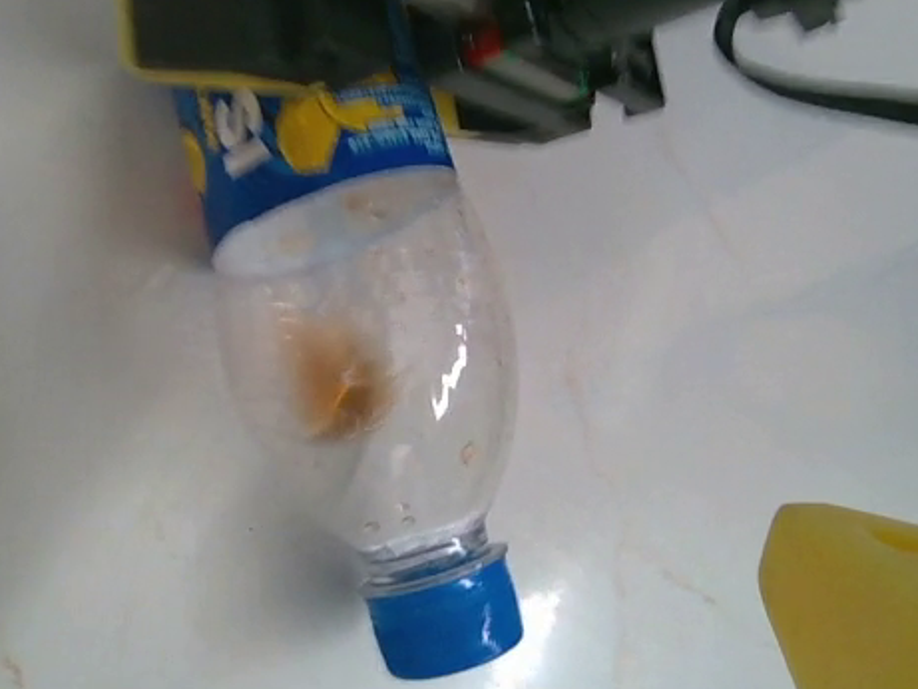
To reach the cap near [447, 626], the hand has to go right.
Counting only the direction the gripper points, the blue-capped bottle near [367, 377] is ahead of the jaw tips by 5 centimeters.
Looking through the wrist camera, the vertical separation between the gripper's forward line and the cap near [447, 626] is 6 centimeters down.
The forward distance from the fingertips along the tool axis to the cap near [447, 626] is 4 centimeters.
